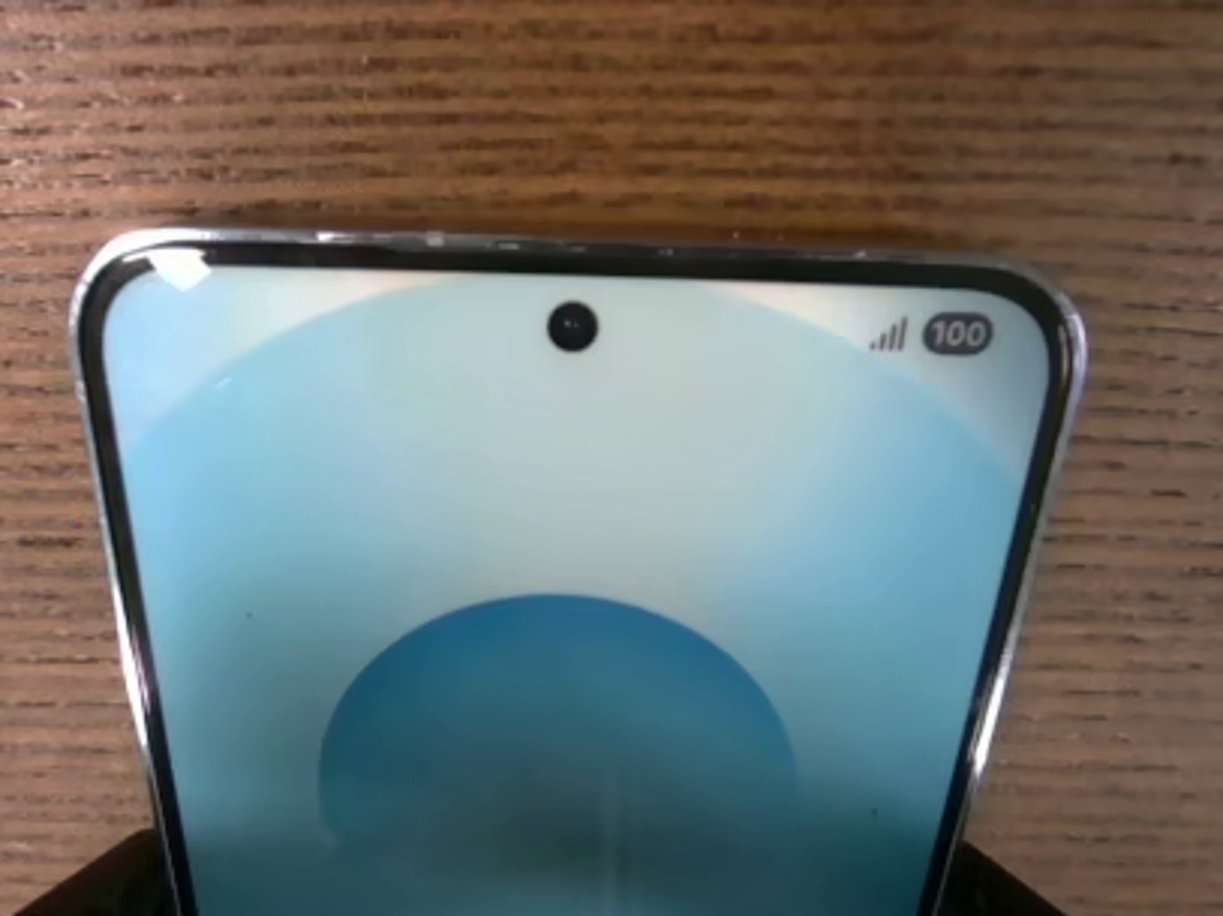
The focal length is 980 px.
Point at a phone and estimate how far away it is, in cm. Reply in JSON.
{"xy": [572, 509], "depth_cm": 7.0}
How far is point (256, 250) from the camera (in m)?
0.065
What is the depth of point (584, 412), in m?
0.067
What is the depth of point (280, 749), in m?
0.079
